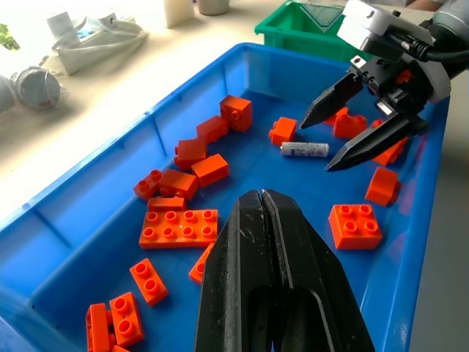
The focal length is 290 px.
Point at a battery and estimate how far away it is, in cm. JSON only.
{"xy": [290, 148], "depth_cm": 27.1}
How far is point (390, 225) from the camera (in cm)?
21.3
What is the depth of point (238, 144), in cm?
29.3
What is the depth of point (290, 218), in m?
0.073
